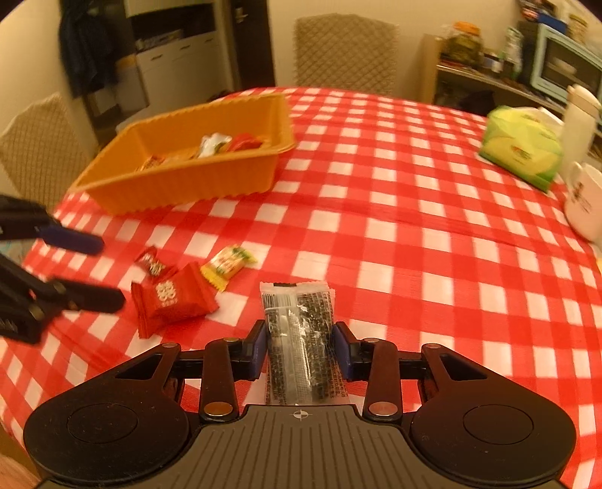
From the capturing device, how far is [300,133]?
1.355ft

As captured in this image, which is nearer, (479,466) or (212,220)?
(479,466)

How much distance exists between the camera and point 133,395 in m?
0.06

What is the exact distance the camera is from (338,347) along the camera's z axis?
119mm

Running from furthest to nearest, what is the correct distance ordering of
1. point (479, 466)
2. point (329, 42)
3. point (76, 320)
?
point (329, 42)
point (76, 320)
point (479, 466)

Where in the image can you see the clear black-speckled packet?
(297, 331)

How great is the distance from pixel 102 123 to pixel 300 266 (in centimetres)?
249.7

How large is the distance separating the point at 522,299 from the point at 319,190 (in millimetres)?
243

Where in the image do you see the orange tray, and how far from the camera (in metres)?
[181,181], 0.274 metres

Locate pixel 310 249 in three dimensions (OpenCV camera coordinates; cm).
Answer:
(0.9, -1.0, 25.2)

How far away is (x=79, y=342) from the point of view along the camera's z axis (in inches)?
7.66

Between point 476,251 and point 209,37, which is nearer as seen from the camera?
point 476,251

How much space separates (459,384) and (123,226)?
35.6 cm

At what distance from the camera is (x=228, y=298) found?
22.4cm

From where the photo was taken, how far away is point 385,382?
69 millimetres

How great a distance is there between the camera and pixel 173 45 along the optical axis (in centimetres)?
178.2

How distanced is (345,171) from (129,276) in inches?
10.76

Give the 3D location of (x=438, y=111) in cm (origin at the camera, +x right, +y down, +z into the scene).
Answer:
(29.9, -32.4, 49.6)

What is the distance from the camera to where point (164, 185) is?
275 millimetres
